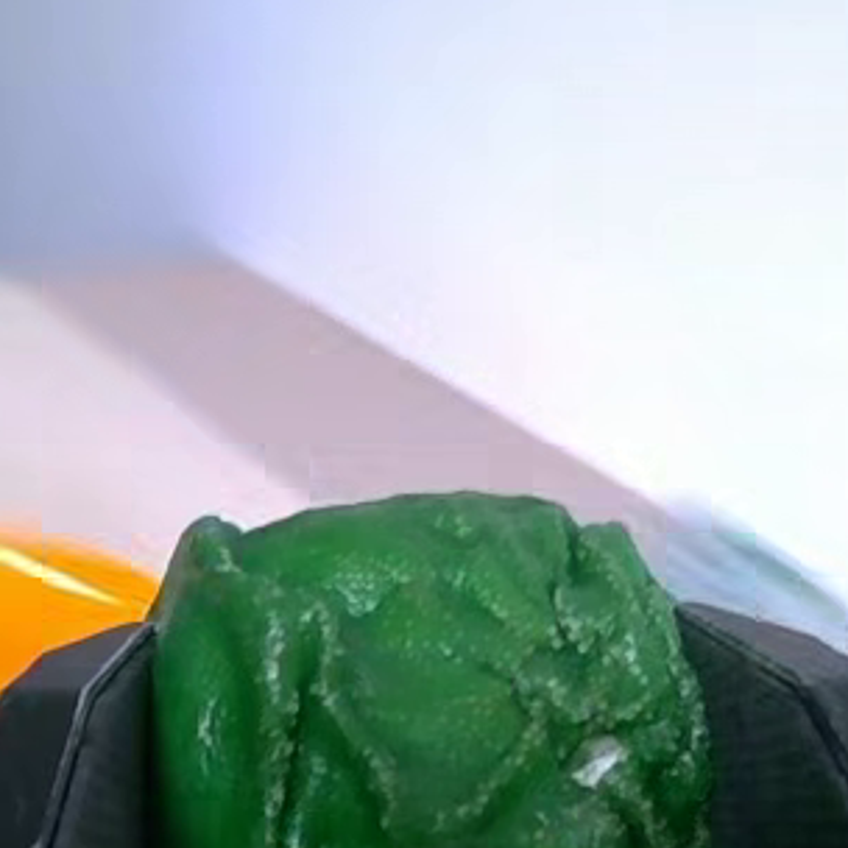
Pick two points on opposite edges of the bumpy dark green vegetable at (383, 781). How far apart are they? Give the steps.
True size ≈ 4.3 cm
Edge pixels: (157, 781), (709, 781)
Apparent size = 709 − 157 = 552 px
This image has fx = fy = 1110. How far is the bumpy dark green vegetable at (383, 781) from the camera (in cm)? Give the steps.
Depth = focal length × true size / apparent size = 1110 × 4.3 / 552 = 8.6 cm
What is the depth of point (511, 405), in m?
0.693
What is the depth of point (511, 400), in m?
0.692
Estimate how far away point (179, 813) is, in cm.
8.2
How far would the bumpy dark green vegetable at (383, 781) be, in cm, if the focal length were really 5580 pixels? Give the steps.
Depth = focal length × true size / apparent size = 5580 × 4.3 / 552 = 43.5 cm
